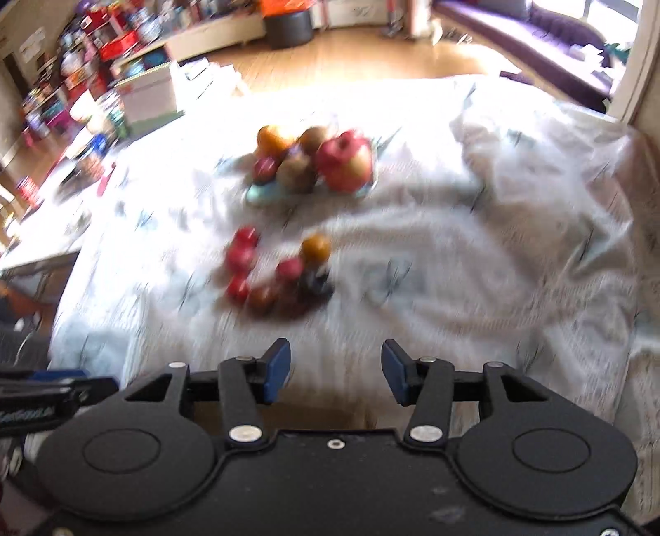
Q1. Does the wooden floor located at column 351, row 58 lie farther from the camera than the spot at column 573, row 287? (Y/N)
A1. Y.

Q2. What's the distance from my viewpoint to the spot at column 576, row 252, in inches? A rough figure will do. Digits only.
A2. 11

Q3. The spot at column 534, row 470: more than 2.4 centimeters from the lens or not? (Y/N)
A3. Y.

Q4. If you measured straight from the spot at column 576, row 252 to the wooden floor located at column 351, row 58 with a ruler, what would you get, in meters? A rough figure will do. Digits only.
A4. 1.93

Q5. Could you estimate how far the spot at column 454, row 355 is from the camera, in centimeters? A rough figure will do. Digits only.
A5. 28

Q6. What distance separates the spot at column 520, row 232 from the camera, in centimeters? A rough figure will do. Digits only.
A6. 34

